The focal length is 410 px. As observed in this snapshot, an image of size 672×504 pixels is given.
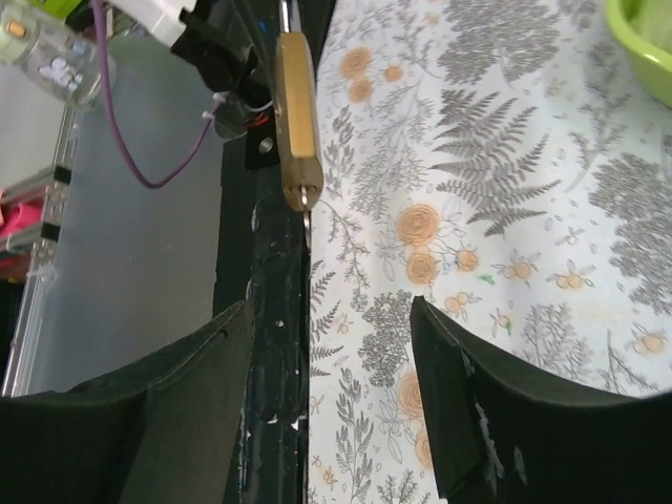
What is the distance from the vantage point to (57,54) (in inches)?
26.22

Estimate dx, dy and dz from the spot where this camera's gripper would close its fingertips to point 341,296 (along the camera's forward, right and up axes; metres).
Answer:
(0.245, 0.007, -0.019)

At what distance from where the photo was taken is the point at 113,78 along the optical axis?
0.745 meters

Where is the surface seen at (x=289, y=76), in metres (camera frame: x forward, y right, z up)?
(0.151, -0.017, 0.066)

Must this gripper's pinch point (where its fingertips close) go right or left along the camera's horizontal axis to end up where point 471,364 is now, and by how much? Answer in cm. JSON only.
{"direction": "right", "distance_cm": 3.0}

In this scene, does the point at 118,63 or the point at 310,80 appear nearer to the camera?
the point at 310,80

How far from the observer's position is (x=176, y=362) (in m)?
0.089

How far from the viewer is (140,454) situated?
0.064 m

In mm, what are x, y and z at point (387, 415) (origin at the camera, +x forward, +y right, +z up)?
(343, 43, -132)

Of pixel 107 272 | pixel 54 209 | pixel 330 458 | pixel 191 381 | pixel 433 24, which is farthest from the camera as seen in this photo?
pixel 54 209

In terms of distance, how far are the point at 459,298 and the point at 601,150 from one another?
6.19 inches

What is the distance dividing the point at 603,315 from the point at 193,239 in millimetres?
442

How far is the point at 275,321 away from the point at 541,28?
371mm

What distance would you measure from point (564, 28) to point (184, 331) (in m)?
0.493

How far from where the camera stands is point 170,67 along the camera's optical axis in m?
0.662

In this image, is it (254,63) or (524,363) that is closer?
(524,363)

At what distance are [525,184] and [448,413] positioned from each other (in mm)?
287

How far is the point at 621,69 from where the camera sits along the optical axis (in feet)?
1.058

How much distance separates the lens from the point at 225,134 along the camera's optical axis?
0.545 m

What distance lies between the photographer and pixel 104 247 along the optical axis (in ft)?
2.041

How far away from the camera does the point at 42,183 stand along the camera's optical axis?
0.736 m

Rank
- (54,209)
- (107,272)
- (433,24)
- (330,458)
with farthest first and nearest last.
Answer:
(54,209)
(107,272)
(433,24)
(330,458)

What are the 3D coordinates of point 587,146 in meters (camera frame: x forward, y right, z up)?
(0.321, 0.197, 0.086)

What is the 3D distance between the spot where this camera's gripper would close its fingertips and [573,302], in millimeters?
229

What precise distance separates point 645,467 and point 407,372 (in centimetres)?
31.4

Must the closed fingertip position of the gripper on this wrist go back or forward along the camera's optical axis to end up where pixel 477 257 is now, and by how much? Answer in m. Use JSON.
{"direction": "forward", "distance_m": 0.191}

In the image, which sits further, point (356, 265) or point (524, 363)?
point (356, 265)
